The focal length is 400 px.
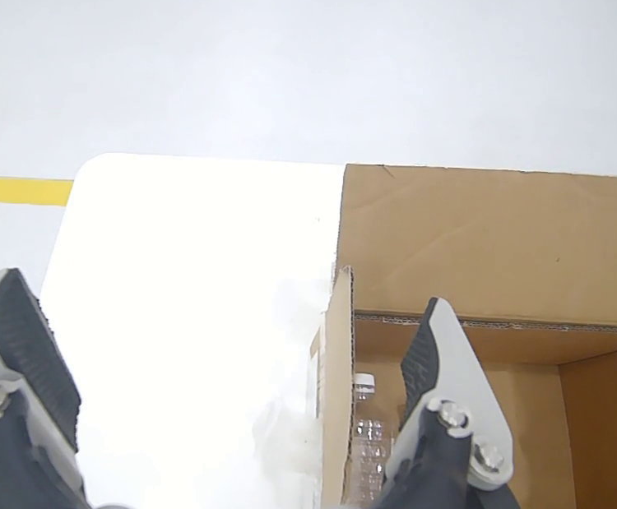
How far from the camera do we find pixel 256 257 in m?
0.53

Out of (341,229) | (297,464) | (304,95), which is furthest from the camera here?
(304,95)

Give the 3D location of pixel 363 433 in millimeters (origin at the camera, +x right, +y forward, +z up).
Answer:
(61, 440, -198)

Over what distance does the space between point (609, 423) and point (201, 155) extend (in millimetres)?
1225

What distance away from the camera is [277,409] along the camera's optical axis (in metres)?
0.45

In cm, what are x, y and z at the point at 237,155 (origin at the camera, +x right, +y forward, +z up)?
(-23.8, 133.6, 33.3)

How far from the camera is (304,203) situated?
0.57m

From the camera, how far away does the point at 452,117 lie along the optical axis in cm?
150.0

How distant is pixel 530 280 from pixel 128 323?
0.43 meters

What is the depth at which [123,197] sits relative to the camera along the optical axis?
541mm

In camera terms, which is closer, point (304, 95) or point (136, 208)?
point (136, 208)

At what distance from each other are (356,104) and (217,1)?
30.07 inches

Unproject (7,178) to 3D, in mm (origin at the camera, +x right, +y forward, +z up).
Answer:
(-1030, 1203, 276)

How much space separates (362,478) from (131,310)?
0.34m

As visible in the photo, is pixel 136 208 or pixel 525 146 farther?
pixel 525 146

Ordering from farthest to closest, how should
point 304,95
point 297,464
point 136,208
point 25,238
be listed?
point 304,95, point 25,238, point 136,208, point 297,464

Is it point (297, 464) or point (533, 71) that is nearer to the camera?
point (297, 464)

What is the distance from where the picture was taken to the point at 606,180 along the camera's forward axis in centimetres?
34.2

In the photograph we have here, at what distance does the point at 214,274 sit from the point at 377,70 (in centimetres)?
130.9

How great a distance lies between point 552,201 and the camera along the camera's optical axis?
340mm

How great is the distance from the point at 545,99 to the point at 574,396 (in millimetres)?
1424

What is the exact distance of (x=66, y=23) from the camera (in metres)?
1.52

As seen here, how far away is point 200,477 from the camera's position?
41.2cm
